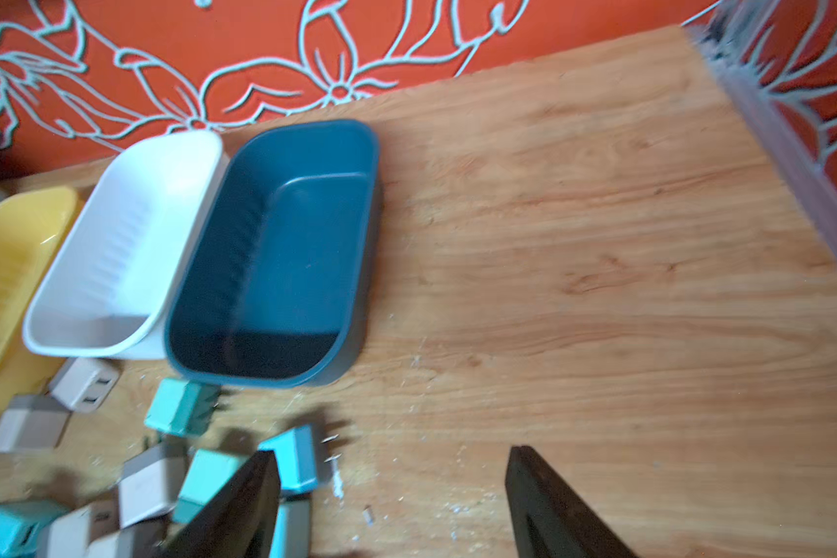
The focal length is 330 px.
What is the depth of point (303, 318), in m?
0.318
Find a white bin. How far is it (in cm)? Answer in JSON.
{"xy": [96, 312], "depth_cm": 37.1}
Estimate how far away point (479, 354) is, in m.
0.269
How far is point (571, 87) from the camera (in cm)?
36.8
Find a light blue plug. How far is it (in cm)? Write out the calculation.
Location: (184, 400)
Edges: (154, 398), (211, 416)
Apparent span = sqrt((211 - 154)**2 + (416 - 398)**2) = 60 px
Real span ~ 5.1 cm
Depth = focal length * real span / apparent span = 330 * 5.1 / 60 = 28.0 cm
